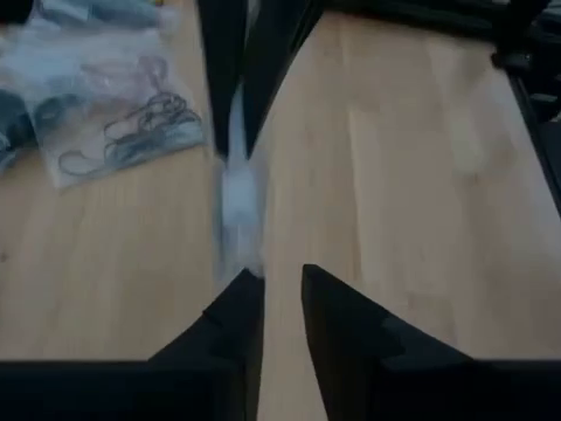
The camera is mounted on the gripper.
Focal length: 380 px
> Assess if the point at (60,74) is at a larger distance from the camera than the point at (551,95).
No.
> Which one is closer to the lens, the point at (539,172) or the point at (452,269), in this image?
The closer one is the point at (452,269).
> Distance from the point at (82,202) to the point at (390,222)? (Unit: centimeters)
My estimate is 29.9 centimetres.
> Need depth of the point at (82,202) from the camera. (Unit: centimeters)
I'd estimate 32.8 centimetres.
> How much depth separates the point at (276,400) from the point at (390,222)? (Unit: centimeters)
Estimated 10.3 centimetres.
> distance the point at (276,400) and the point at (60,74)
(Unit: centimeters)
I'd say 36.0 centimetres.
